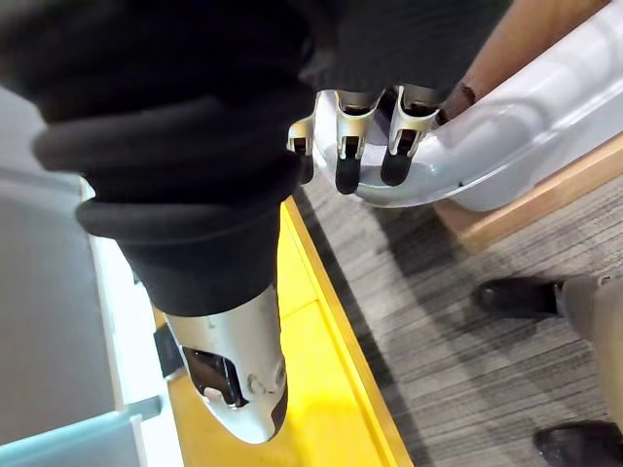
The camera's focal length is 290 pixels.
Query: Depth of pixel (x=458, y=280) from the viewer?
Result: 0.577 m
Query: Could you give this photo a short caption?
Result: A black and silver robot hand reaches out above a grey floor beside a bright yellow surface.
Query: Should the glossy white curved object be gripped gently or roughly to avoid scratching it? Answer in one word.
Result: Gently
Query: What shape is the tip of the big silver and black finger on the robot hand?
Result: Rounded and tapered
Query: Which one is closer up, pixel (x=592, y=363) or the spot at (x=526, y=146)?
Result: the spot at (x=526, y=146)
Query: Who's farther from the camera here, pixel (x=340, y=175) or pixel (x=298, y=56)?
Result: pixel (x=340, y=175)
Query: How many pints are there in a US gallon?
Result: Eight pints
